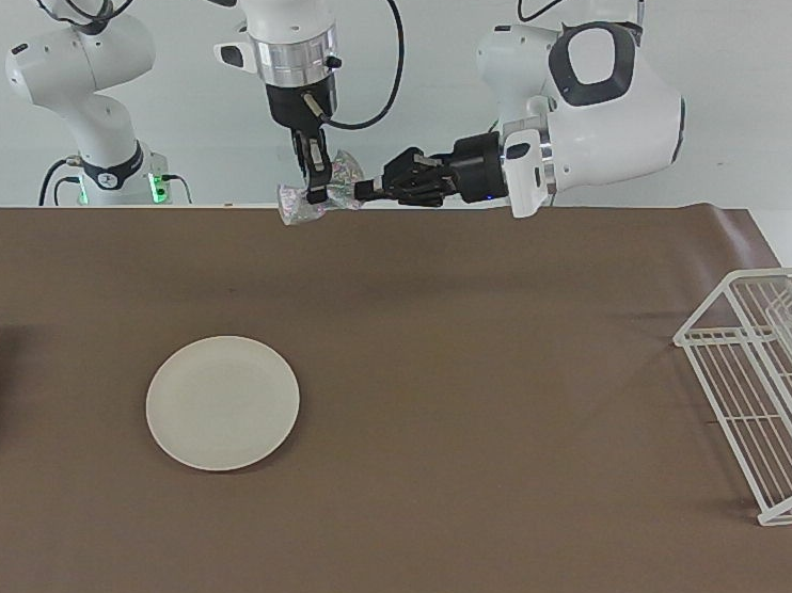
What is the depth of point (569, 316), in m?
1.104
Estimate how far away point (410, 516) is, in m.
0.901
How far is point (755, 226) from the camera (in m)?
1.242
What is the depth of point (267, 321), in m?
1.090
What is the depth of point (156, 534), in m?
0.879
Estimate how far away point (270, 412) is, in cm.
98.4
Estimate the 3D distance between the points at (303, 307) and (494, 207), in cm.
52.9
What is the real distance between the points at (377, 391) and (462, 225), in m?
0.404
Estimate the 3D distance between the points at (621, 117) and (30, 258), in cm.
96.0
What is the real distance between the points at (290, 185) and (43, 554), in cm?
57.9
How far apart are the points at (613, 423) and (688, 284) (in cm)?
34.7
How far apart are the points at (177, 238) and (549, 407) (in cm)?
70.2
